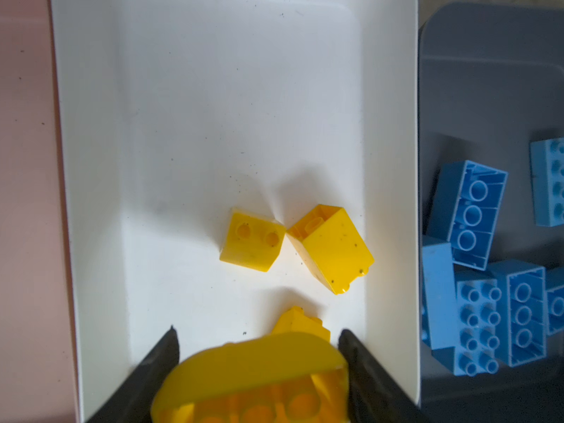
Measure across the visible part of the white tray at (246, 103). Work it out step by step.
True size ≈ 18.3 cm
Opposite edges: (67, 209), (416, 190)
Apparent size = √((416 − 67)² + (209 − 190)²) = 350 px
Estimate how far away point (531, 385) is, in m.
0.201
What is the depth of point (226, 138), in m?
0.159
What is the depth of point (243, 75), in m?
0.159
